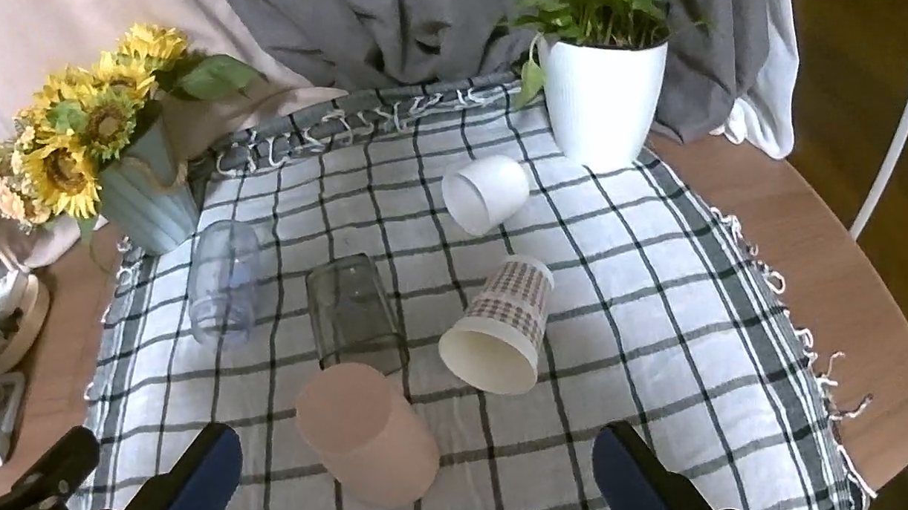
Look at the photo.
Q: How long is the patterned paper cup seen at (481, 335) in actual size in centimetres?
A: about 10.1 cm
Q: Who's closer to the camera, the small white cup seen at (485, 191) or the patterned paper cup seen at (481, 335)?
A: the patterned paper cup
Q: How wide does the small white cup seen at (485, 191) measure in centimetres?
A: about 8.7 cm
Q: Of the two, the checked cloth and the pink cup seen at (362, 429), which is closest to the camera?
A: the pink cup
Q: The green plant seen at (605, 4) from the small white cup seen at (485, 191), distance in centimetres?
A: about 24.0 cm
